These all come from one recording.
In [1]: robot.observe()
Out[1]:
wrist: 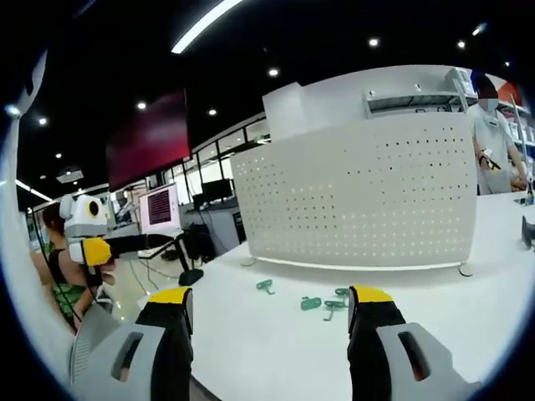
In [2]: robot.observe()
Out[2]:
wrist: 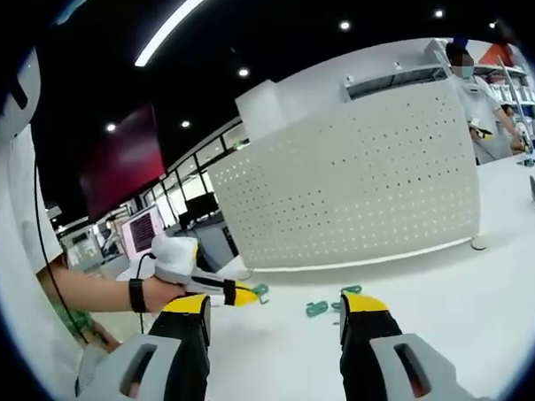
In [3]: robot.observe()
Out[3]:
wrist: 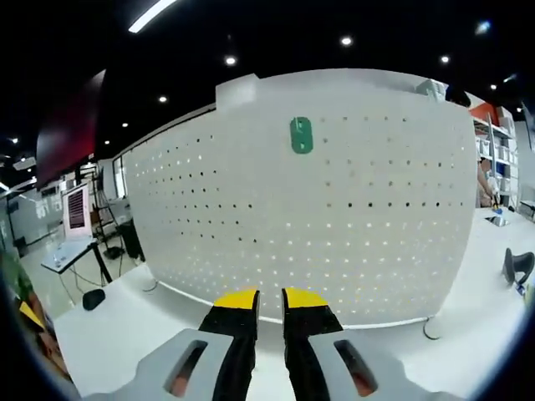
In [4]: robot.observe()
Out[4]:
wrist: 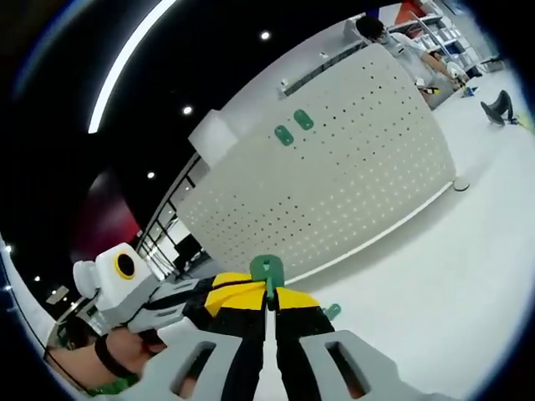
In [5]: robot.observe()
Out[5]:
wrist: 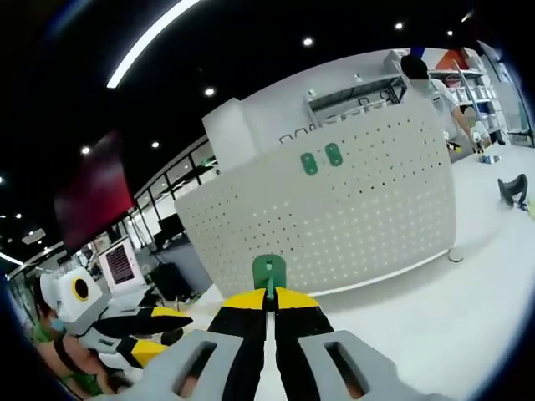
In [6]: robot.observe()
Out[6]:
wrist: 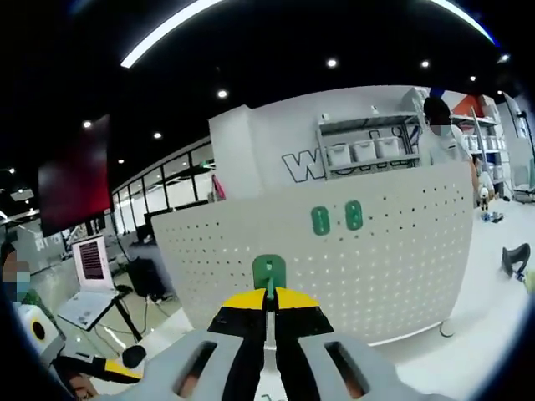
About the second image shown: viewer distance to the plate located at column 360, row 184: 36.5 cm.
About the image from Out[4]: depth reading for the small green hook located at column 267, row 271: 12.6 cm.
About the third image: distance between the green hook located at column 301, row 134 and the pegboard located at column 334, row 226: 11.8 cm.
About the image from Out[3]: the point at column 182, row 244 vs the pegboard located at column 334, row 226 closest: The pegboard located at column 334, row 226.
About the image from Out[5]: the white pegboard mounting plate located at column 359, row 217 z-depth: 32.8 cm.
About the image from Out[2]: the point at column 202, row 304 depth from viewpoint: 8.9 cm.
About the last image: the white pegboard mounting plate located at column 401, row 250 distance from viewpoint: 22.4 cm.
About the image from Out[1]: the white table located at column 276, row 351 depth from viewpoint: 22.6 cm.
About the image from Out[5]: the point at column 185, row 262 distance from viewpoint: 213.8 cm.
